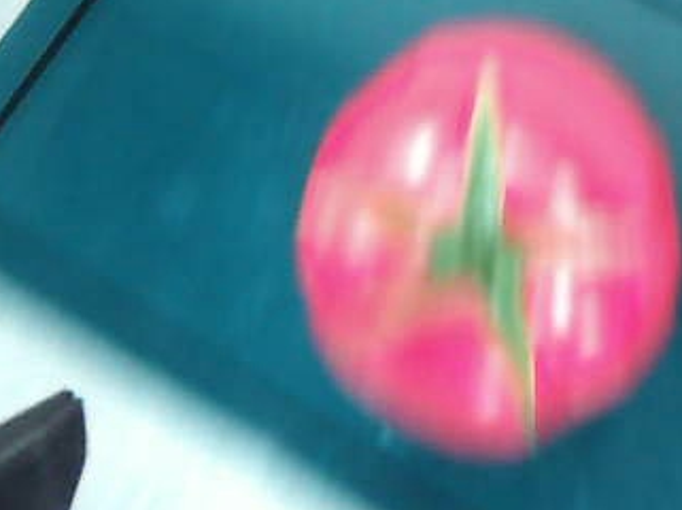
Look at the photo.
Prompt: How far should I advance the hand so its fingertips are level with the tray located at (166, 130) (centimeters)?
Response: Only counting the approach direction, the tray located at (166, 130) is forward of the fingertip plane by 12.7 cm.

